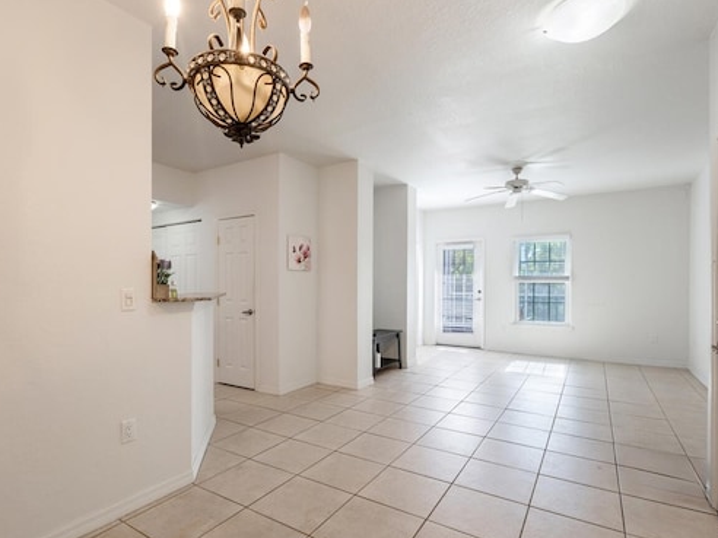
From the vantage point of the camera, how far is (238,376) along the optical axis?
4.54m

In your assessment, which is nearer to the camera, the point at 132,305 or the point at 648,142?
the point at 132,305

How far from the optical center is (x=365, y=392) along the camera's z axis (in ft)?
14.3

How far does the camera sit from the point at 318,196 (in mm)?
4883

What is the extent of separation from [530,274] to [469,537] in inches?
225

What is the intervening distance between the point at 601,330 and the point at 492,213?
2.60 m

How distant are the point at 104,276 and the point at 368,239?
10.7 feet

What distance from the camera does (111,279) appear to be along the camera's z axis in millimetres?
1972

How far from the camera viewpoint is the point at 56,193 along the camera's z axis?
1788 mm

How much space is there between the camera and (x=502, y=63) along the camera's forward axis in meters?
2.61

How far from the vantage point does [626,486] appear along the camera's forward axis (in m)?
2.42

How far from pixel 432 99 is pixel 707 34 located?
1.60m

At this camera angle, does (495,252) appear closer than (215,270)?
No

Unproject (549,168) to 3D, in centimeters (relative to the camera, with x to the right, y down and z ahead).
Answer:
(236, -125, 499)

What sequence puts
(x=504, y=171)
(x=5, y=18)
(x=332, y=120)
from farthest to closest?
(x=504, y=171), (x=332, y=120), (x=5, y=18)

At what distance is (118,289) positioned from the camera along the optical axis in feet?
6.56

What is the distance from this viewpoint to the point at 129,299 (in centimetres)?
204

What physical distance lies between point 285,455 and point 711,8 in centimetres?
363

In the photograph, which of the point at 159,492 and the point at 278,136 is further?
the point at 278,136

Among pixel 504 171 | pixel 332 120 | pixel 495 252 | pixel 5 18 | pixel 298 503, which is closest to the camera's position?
pixel 5 18

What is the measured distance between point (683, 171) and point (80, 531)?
6.91m

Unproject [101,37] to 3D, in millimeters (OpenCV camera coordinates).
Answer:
(-1349, -1207, 2004)

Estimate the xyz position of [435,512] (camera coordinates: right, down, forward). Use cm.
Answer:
(41, 133, 208)
